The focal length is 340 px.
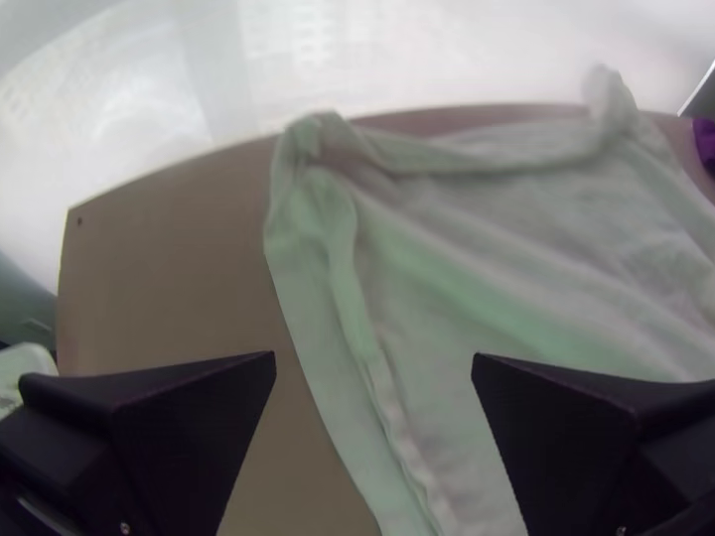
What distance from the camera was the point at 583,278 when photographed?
255 mm

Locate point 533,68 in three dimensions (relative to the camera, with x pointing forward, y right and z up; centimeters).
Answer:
(45.8, 29.7, 34.5)

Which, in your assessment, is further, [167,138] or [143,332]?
[167,138]

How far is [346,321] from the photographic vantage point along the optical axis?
0.234m

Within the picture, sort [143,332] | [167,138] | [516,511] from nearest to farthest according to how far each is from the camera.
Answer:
[516,511], [143,332], [167,138]

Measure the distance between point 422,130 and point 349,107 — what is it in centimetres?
19.8

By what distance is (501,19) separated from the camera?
0.393 meters

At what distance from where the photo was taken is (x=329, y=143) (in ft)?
0.914

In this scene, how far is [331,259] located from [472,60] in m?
0.413

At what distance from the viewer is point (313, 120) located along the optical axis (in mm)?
245

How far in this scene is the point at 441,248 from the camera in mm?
261

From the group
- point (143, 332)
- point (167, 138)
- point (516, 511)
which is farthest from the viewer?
point (167, 138)

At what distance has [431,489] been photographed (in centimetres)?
18.5

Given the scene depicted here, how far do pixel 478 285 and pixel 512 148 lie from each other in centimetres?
17.0

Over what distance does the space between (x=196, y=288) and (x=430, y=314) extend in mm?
175

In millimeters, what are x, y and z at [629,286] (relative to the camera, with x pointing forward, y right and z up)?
(253, 261, -16)

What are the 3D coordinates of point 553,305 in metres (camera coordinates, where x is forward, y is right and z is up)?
(0.243, 0.158, -0.030)

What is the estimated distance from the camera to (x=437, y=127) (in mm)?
321

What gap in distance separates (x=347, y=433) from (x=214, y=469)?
5.83 inches

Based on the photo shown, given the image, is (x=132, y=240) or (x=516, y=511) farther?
(x=132, y=240)

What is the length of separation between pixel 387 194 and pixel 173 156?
35.5 cm

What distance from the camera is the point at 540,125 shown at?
34.0 centimetres

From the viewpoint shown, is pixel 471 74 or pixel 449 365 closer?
pixel 449 365
